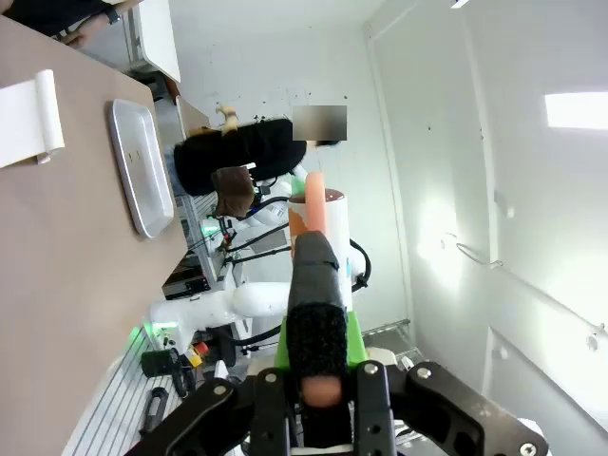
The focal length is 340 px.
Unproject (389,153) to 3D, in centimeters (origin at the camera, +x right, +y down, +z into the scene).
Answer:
(98.6, -114.7, 408.5)

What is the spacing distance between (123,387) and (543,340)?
2.362 m

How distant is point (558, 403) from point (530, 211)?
1.349 metres

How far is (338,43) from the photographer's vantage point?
3.702m

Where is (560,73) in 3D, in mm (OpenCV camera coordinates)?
(1285, -883, 1265)

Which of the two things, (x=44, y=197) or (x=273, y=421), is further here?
(x=44, y=197)

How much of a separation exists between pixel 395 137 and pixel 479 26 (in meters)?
2.069

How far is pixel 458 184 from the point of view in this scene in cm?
268.9

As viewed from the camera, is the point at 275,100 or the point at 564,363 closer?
the point at 564,363

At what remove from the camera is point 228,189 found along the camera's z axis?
1.018 metres

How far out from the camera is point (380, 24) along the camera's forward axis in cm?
320.8

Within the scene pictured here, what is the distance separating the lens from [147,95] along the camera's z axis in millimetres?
982

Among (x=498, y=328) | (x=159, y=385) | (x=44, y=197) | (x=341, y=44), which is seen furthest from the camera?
(x=341, y=44)

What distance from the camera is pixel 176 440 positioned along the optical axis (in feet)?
0.258

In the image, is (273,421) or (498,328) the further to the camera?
(498,328)

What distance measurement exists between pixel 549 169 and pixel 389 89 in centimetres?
245.8

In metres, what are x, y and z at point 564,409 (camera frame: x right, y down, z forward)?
(1.726, 1.116, 1.679)

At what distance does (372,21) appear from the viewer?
132.17 inches

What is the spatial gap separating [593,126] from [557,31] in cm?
52.5

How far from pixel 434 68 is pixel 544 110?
1.284 m

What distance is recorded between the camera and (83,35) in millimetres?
603

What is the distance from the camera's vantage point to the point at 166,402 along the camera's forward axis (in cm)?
90.2

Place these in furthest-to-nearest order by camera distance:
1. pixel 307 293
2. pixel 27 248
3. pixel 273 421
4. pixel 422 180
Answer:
1. pixel 422 180
2. pixel 27 248
3. pixel 307 293
4. pixel 273 421
